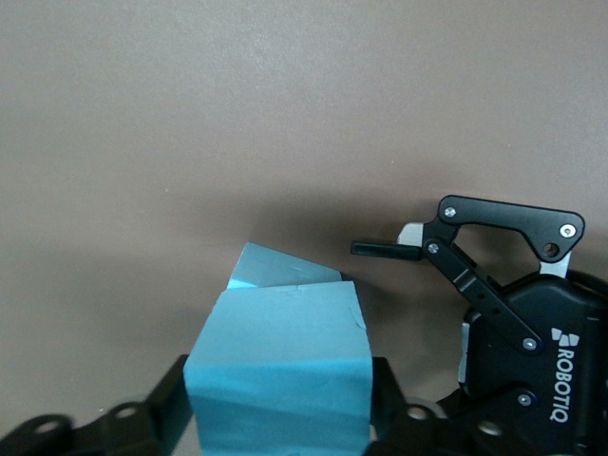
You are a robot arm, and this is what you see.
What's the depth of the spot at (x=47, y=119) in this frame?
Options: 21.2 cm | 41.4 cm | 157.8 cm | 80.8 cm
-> 21.2 cm
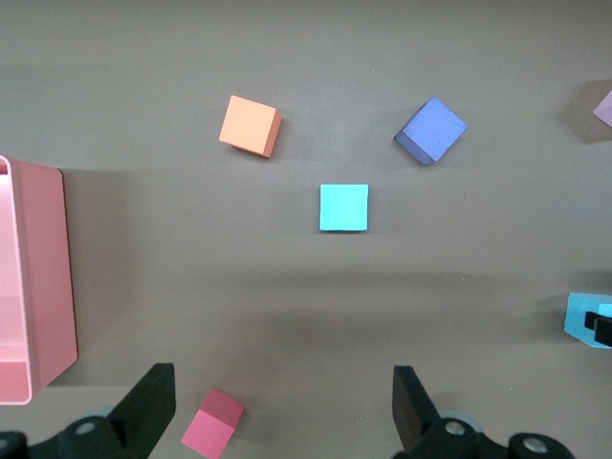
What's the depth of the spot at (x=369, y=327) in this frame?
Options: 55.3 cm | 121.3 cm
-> 55.3 cm
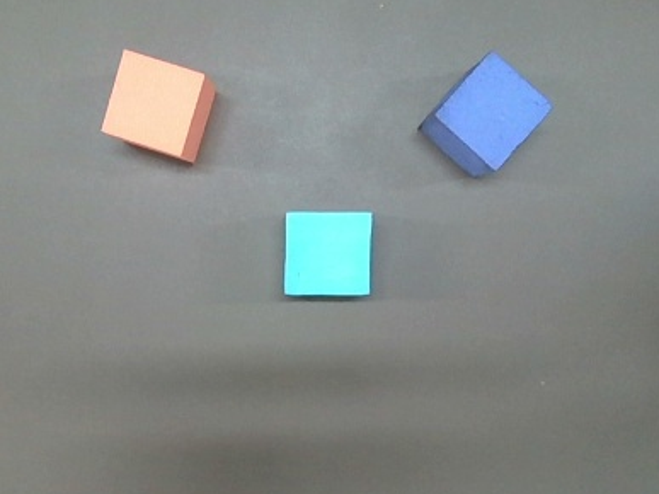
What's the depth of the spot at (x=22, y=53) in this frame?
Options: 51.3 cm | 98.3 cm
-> 51.3 cm
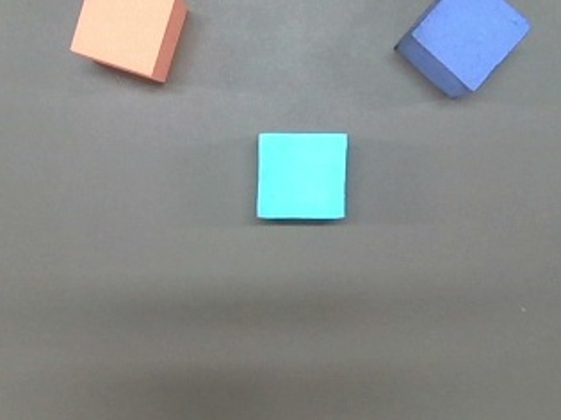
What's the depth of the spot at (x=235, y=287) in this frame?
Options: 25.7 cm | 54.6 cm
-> 54.6 cm
